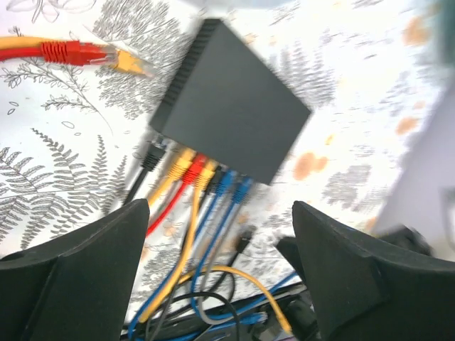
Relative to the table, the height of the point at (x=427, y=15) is 0 cm.
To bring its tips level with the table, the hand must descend 12 cm.
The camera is 22 cm above the table.
